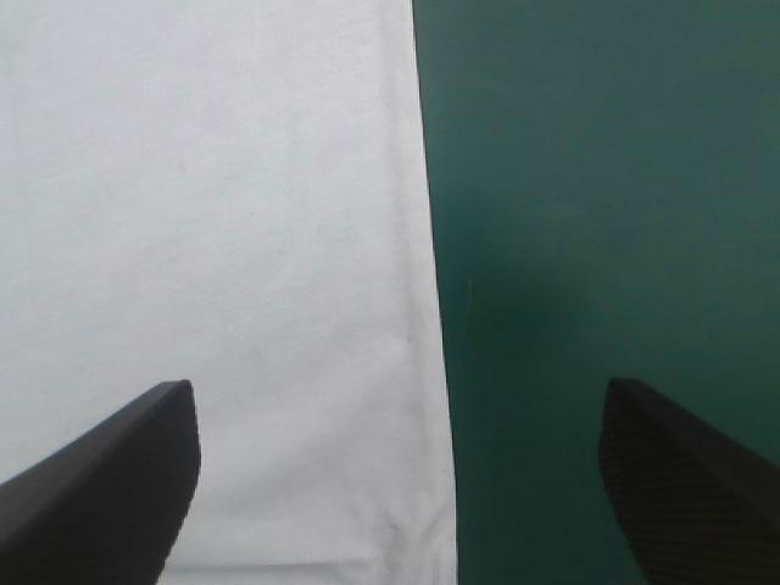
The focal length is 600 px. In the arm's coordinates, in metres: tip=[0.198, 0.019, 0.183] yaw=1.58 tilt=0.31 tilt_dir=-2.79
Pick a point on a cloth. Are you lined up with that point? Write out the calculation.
Cloth: pixel (215, 222)
Going straight down, the gripper lands at: (422, 331)
Offset right in the image ≈ -0.081 m
Offset up in the image ≈ 0.040 m
Image right, in the arm's axes = (cos(yaw), sin(yaw)) = (cos(1.58), sin(1.58)) = (-0.009, 1.000)
Image up, in the arm's axes = (-sin(yaw), cos(yaw)) = (-1.000, -0.009)
Move = offset right × image right + offset up × image up = -0.081 × (-0.009, 1.000) + 0.040 × (-1.000, -0.009) = (-0.039, -0.081) m
Target = tip + move = (0.198, 0.019) + (-0.039, -0.081) = (0.159, -0.062) m
Length of the move = √((-0.039)² + (-0.081)²) = 0.090 m
Lined up (within 0.02 m)? 0.090 ≥ 0.02, so no
